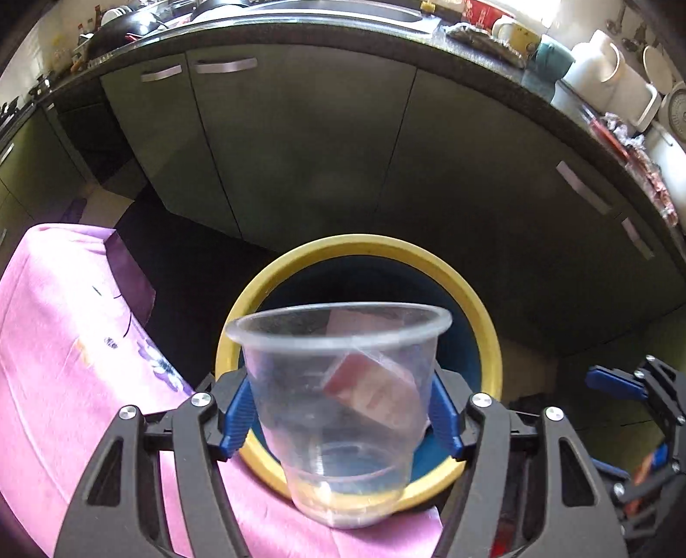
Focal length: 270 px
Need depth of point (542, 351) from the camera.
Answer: Around 74.2 cm
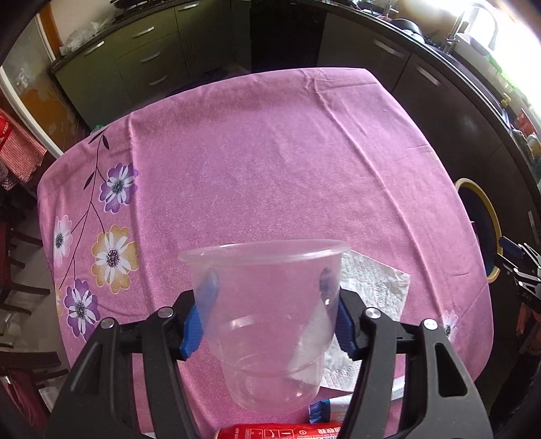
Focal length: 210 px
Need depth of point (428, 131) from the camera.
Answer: Around 51.8 cm
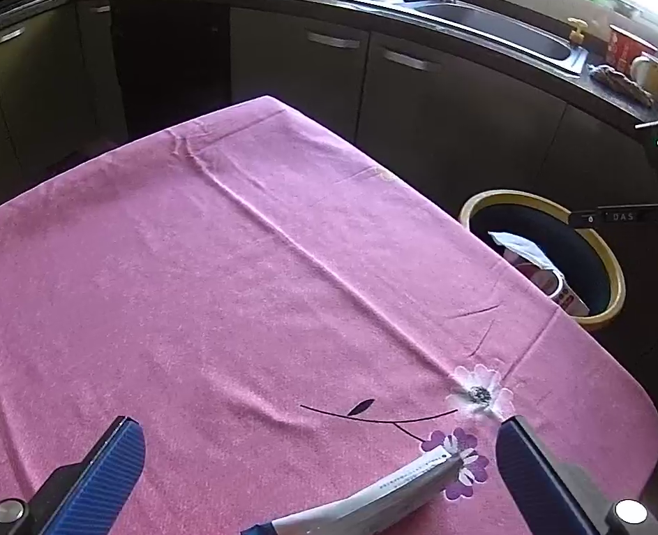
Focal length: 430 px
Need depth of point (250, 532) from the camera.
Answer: Around 19.3 cm
